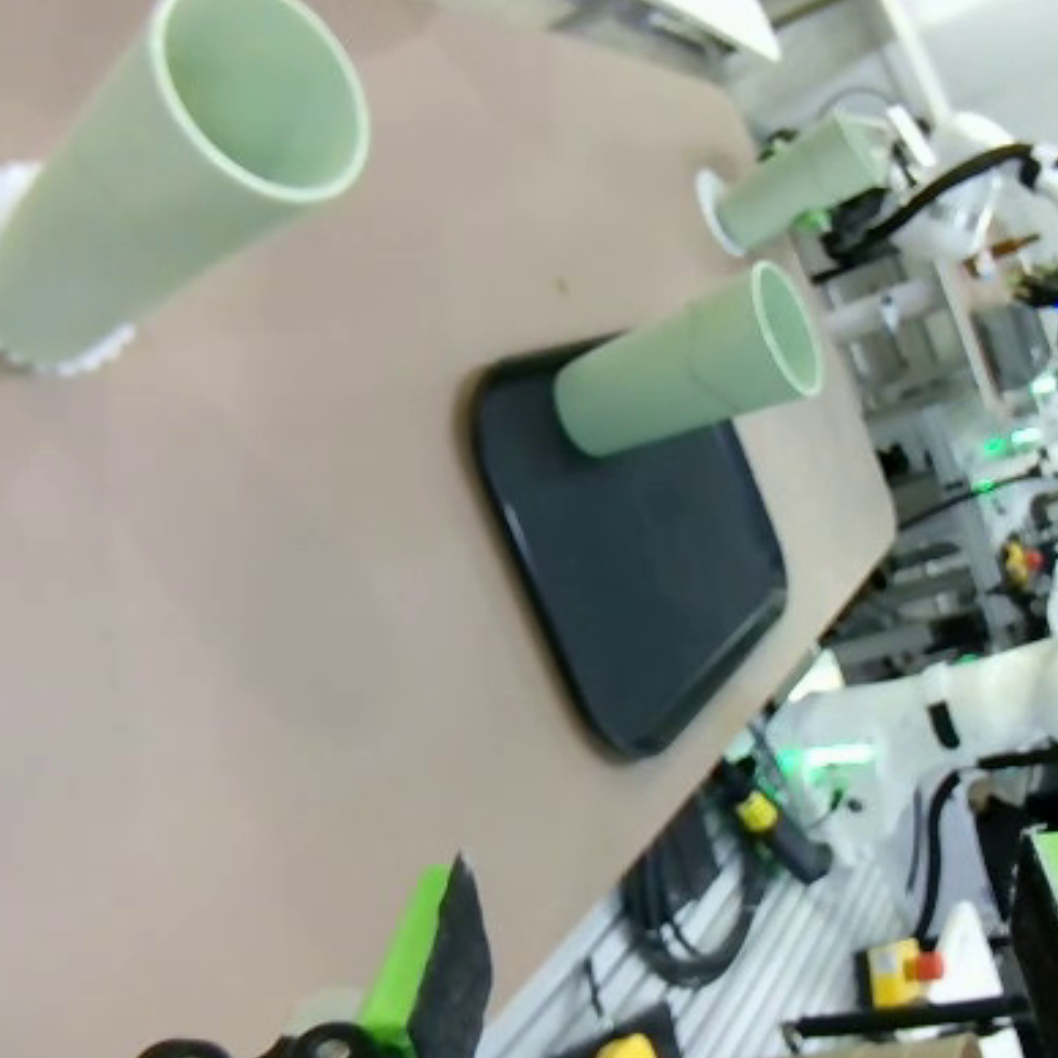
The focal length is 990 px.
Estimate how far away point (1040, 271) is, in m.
2.372
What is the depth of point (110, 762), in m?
0.324
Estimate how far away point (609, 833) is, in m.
0.569
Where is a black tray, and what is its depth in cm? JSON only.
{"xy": [644, 549], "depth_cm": 69.4}
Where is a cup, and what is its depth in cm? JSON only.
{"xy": [737, 353], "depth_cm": 56.3}
